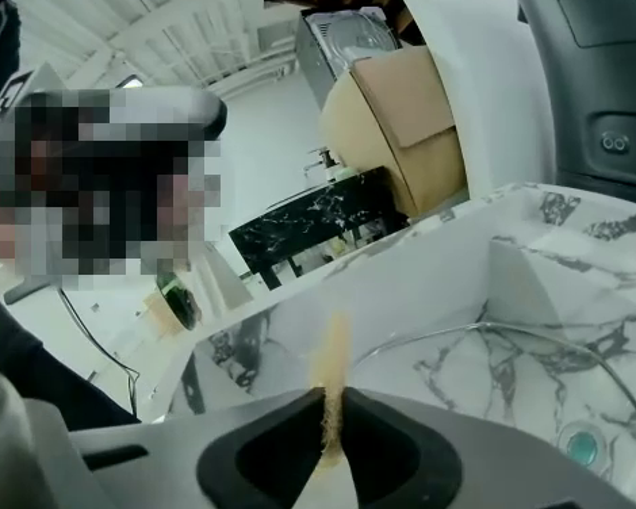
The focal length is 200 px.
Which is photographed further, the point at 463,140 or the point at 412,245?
the point at 463,140

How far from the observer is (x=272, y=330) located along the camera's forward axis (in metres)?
0.168

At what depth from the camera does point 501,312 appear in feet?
0.626

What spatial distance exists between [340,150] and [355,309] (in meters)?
0.841

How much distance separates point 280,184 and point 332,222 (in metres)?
2.450

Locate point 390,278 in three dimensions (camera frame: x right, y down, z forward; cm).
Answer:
(6.4, 2.0, 17.4)

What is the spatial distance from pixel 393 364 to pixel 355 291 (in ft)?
0.394

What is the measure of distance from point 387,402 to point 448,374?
183 millimetres

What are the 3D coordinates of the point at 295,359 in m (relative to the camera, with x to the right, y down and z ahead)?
(-0.023, 0.100, 0.180)

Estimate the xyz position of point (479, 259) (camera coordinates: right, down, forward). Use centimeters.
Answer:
(17.8, 0.0, 18.9)

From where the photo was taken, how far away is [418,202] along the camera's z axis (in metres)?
0.578

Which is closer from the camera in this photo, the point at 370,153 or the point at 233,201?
the point at 370,153

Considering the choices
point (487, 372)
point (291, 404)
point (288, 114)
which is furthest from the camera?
point (288, 114)

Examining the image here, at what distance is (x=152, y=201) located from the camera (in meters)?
0.113

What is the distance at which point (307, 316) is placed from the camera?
0.169 metres

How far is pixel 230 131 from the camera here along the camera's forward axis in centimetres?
256.6

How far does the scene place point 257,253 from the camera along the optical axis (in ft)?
1.984

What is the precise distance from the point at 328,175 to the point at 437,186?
518 millimetres

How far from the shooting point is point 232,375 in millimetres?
174

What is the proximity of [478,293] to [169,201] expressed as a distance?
31.7 cm

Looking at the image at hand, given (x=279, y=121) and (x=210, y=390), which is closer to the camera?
(x=210, y=390)

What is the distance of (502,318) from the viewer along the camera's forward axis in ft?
0.624

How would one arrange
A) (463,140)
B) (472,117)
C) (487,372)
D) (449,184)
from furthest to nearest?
(449,184) > (463,140) > (472,117) > (487,372)
